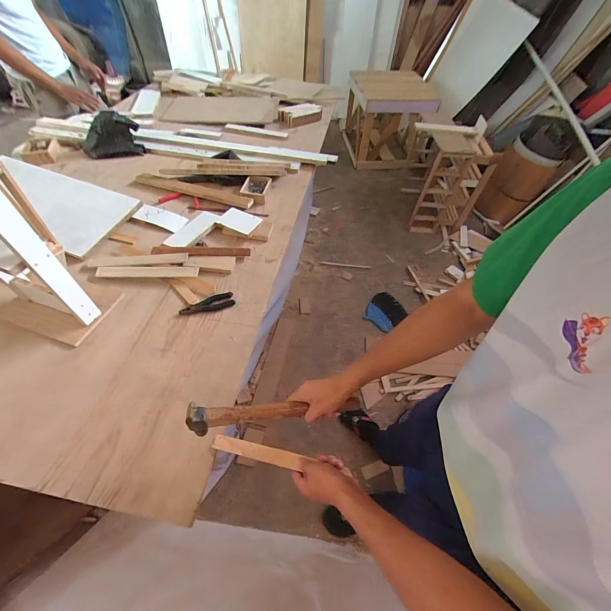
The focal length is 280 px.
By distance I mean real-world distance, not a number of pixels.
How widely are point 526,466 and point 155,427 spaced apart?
0.637 metres

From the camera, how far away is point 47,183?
0.974 meters

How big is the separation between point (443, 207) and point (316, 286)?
3.987 ft

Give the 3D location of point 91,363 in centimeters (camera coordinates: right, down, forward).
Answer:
(-50.8, 13.8, 66.2)

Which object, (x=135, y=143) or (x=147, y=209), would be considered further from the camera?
(x=135, y=143)

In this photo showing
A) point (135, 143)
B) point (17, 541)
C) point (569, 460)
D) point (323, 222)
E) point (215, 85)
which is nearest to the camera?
point (569, 460)

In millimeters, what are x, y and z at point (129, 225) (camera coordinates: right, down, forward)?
(-606, -276, 959)

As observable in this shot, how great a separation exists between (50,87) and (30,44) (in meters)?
0.174

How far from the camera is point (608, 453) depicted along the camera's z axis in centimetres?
19.0

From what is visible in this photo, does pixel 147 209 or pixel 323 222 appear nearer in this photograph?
pixel 147 209

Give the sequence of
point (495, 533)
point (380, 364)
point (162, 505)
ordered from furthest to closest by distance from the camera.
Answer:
point (162, 505), point (380, 364), point (495, 533)

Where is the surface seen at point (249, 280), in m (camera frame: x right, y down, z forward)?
(-0.171, -0.077, 0.853)

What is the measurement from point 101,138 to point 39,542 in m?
1.511

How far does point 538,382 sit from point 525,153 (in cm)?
263.1

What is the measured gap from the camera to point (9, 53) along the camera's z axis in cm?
132.0

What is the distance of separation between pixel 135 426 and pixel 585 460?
706mm

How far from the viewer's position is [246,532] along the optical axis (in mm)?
1060

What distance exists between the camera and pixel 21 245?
544 millimetres

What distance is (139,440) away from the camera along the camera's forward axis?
1.914 feet

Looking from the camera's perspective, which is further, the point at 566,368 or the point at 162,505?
the point at 162,505

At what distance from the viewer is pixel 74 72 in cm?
157.8

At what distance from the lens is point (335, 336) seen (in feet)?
5.315

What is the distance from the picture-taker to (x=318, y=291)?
5.841 feet
